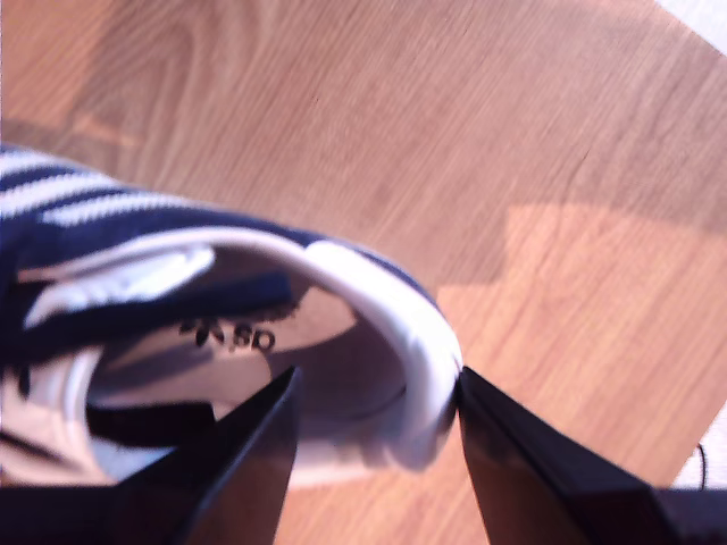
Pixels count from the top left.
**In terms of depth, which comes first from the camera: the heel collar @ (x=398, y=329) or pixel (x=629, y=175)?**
the heel collar @ (x=398, y=329)

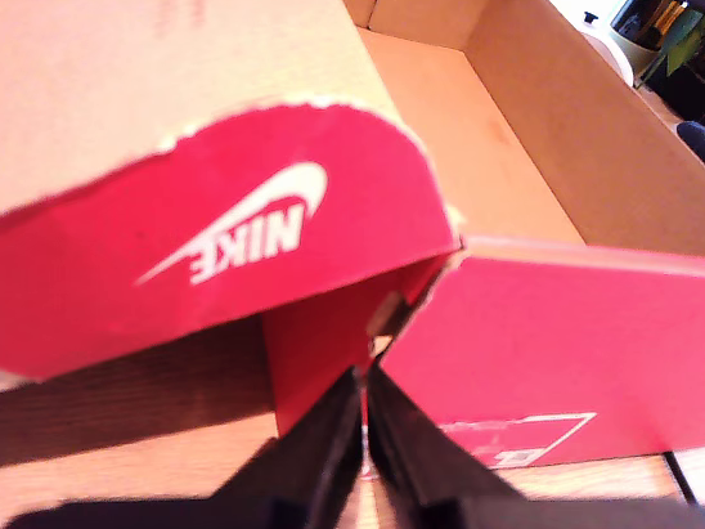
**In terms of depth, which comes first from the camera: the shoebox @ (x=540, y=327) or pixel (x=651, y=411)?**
the shoebox @ (x=540, y=327)

